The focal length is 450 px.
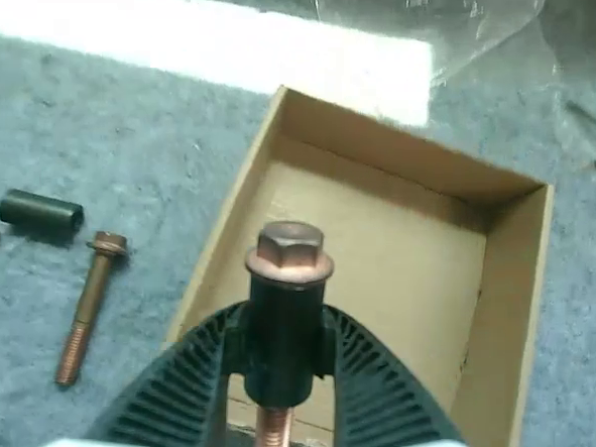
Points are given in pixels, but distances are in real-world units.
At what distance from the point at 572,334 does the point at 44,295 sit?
0.29 m

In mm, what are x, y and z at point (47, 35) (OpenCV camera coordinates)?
(-148, -111, 274)

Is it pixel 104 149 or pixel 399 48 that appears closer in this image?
pixel 104 149

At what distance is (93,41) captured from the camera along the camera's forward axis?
27.7 cm

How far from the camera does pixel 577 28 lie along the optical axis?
34.0 cm

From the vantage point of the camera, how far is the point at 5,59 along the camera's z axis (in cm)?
26.6

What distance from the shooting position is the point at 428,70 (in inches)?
12.04

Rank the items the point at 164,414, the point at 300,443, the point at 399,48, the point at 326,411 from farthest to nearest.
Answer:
the point at 399,48
the point at 326,411
the point at 300,443
the point at 164,414

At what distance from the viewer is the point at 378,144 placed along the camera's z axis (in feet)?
0.81

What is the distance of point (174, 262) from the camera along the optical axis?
0.791ft

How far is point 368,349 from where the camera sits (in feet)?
0.34

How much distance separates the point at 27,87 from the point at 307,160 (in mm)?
163

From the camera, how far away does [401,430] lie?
0.08m

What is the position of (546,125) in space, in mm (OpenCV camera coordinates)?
(167, -66, 306)

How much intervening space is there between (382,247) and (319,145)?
0.231 ft

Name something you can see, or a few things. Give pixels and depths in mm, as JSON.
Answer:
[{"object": "cardboard box", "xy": [406, 259], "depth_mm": 258}, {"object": "sleeved bolt", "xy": [287, 278], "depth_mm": 101}]

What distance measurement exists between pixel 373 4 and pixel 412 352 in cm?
23.5

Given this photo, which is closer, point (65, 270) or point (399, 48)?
point (65, 270)
